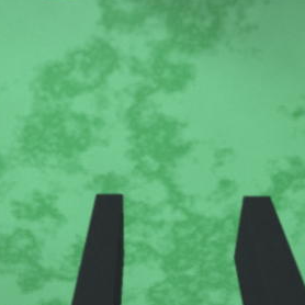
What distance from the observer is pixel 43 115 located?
1.130ft

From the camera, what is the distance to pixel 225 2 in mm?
297

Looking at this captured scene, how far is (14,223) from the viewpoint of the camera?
0.406 meters

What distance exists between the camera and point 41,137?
356mm

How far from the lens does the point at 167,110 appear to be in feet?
1.124

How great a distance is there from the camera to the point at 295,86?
33.2 centimetres

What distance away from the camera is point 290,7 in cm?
29.9

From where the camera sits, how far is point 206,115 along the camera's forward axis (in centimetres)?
34.6
